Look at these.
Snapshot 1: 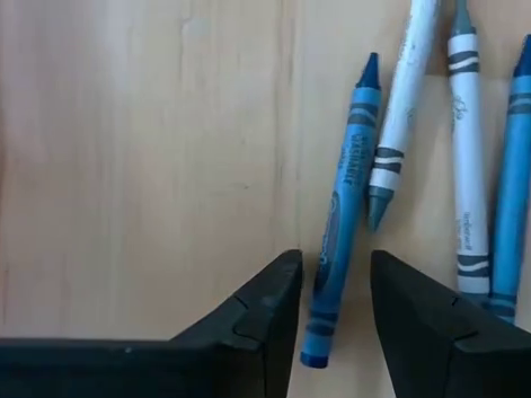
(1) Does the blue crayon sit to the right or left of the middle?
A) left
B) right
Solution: B
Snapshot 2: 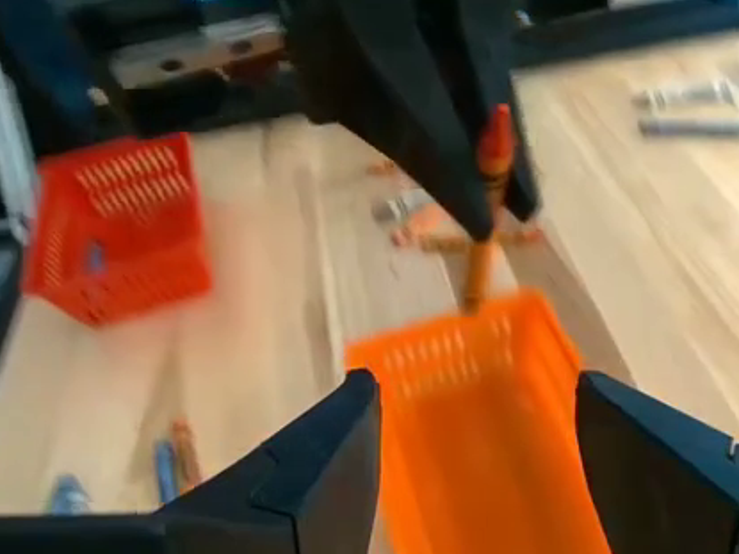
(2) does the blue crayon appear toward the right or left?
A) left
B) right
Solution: A
